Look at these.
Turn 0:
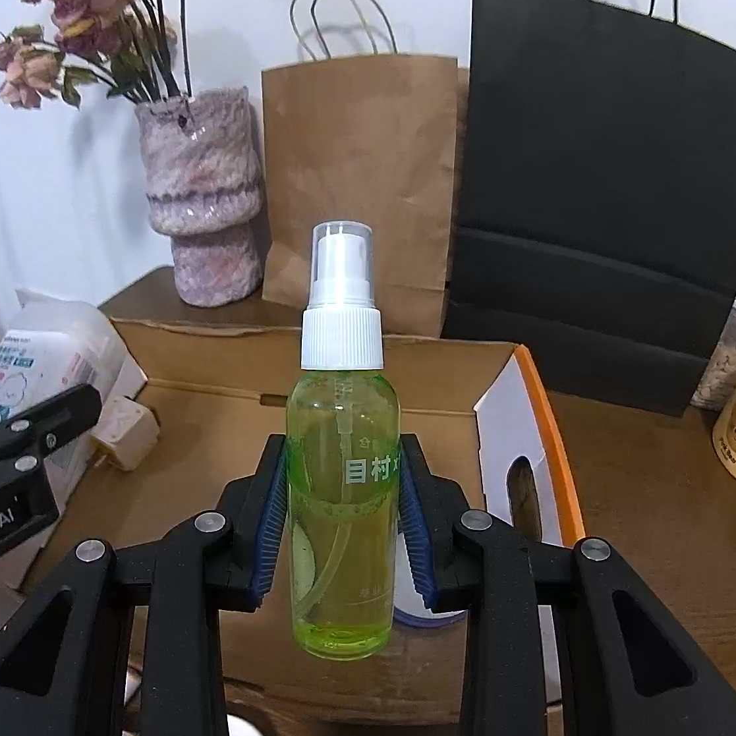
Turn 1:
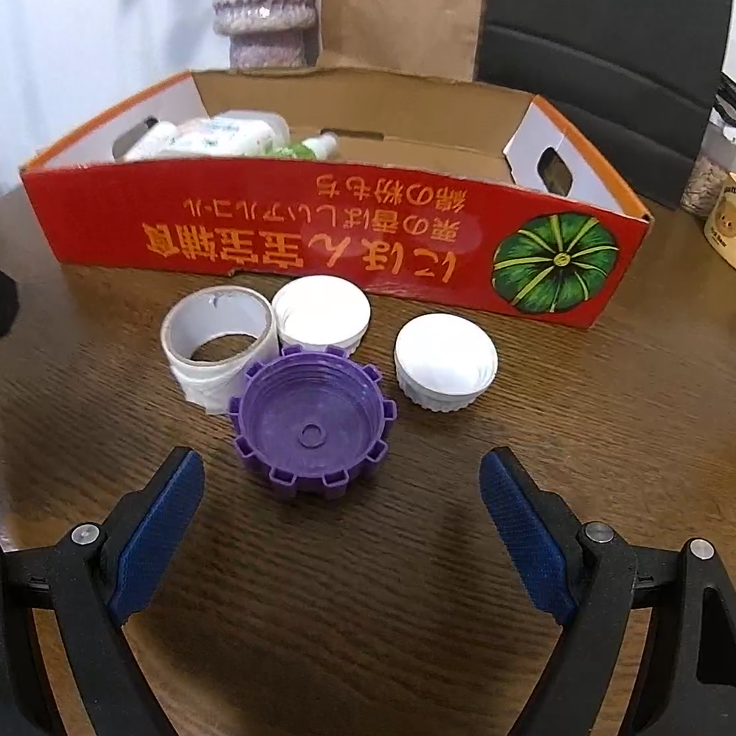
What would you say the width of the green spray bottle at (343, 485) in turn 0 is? 30 millimeters.
